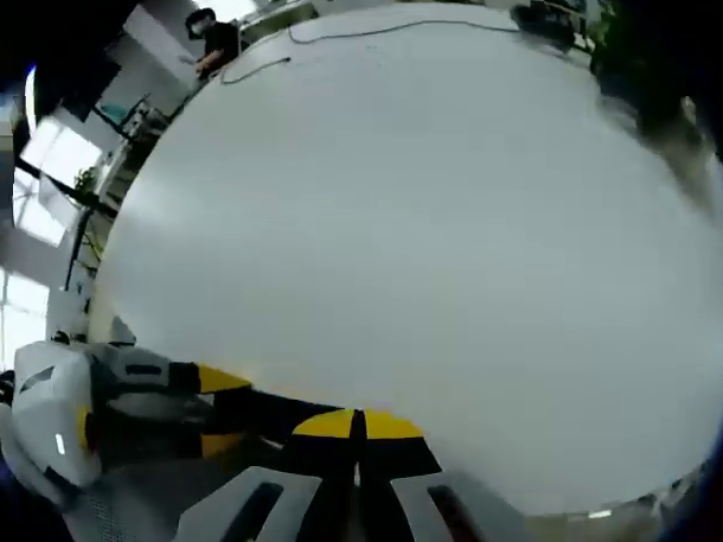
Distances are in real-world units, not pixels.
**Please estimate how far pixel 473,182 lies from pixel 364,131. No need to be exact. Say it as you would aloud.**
Twelve centimetres.

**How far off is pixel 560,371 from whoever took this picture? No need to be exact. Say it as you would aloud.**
Twelve centimetres.

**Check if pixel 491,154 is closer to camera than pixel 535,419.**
No.

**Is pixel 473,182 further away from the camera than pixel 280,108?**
No.

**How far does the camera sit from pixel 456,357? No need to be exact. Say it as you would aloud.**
Fourteen centimetres.

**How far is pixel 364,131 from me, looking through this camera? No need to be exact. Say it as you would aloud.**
Twenty-three centimetres.

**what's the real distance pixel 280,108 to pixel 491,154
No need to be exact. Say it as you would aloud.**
Twenty-nine centimetres.

